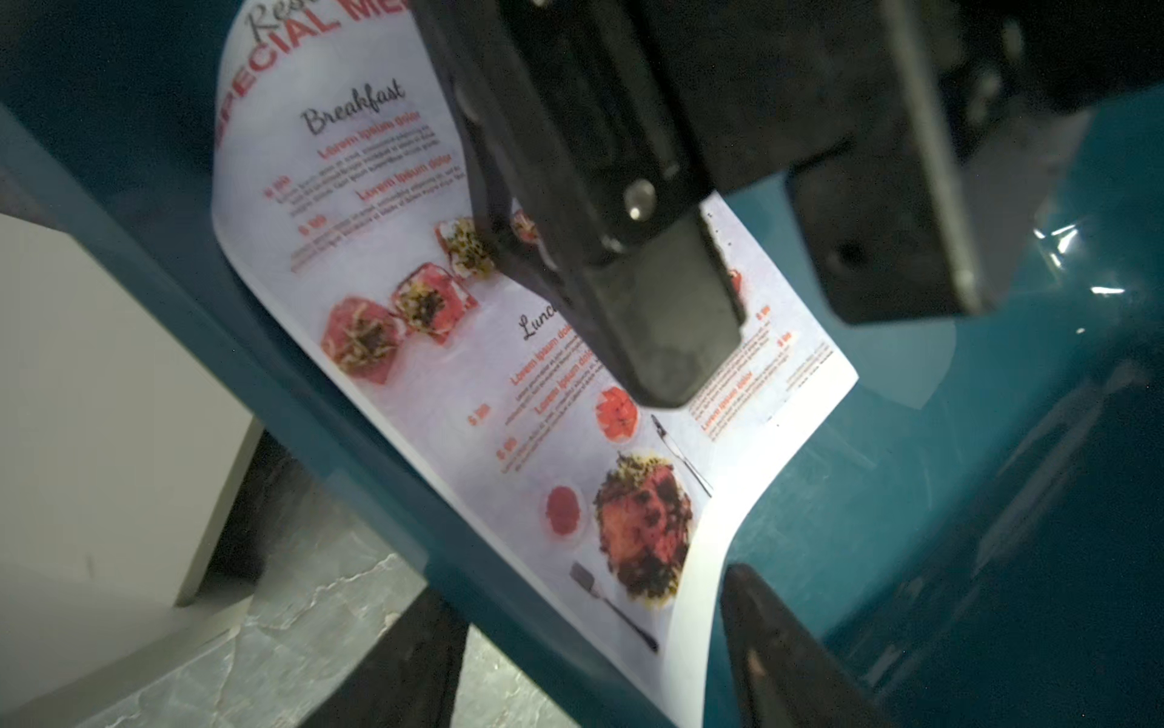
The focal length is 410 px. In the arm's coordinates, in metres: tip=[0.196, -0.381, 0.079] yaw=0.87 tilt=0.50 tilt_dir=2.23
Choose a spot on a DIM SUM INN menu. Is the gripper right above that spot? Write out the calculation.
DIM SUM INN menu: pixel (608, 491)
Where the gripper would land: (577, 544)
Error right in the image ≈ 0.010 m
Error up in the image ≈ 0.011 m
Image right, in the arm's axes = (cos(yaw), sin(yaw)) = (cos(0.87), sin(0.87)) = (0.645, 0.764)
Image up, in the arm's axes = (-sin(yaw), cos(yaw)) = (-0.764, 0.645)
Move = error right · image right + error up · image up = 0.010 · (0.645, 0.764) + 0.011 · (-0.764, 0.645) = (-0.002, 0.015) m
Goal = tip + move = (0.196, -0.381) + (-0.002, 0.015) = (0.194, -0.366) m
Length of the move = √((-0.002)² + 0.015²) = 0.015 m
Lined up (within 0.02 m)? 0.015 < 0.02, so yes
